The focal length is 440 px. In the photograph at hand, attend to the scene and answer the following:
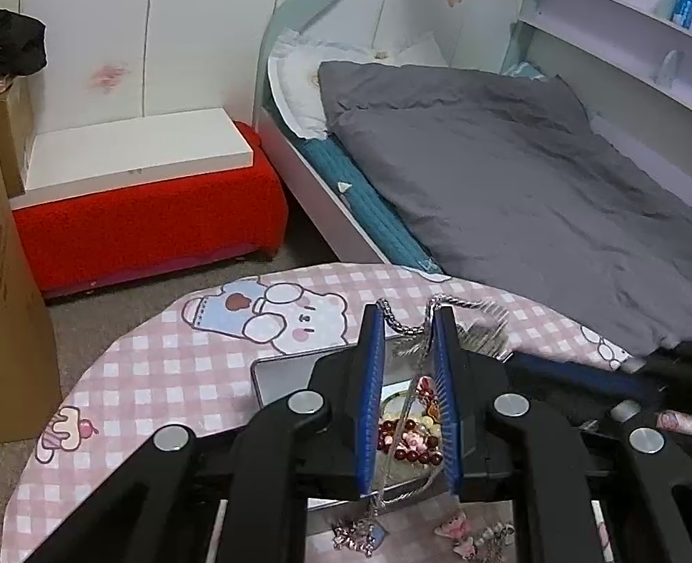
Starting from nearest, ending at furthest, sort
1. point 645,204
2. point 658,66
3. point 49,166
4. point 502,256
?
point 502,256
point 49,166
point 645,204
point 658,66

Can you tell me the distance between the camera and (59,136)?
1.037 m

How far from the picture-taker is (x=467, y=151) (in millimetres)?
1074

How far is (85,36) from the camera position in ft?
3.031

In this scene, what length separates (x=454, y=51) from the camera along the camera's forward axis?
1.560 meters

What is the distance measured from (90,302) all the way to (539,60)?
6.498 ft

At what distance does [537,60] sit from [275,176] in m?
1.344

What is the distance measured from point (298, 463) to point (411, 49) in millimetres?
1638

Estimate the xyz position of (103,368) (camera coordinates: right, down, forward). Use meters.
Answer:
(-0.180, 0.070, 0.289)

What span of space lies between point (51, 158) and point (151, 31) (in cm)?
44.8

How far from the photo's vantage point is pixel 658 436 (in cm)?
6.1

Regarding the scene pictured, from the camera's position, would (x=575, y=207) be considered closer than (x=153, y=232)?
Yes

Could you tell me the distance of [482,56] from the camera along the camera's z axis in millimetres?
1638

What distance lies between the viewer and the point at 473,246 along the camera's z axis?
2.723ft

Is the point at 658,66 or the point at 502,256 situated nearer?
the point at 502,256

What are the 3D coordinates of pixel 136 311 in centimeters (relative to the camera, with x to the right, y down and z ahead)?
(-58.2, 10.1, 113.0)

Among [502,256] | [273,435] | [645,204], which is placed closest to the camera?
[273,435]

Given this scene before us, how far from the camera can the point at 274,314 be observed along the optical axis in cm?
35.5

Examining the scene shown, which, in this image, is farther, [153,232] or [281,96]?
[281,96]

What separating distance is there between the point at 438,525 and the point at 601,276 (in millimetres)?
736

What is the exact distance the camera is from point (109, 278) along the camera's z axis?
109.0cm

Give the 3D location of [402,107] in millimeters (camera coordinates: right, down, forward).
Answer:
(153, -488, 1175)

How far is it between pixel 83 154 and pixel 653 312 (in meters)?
1.399
